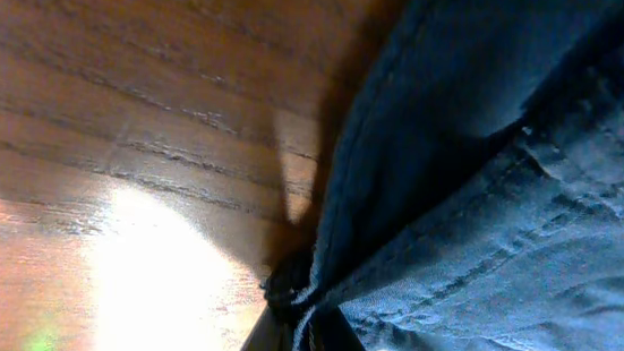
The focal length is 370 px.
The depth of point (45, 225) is 59 mm.
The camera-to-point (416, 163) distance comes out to 71 mm.
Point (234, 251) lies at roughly 77 mm from the camera.
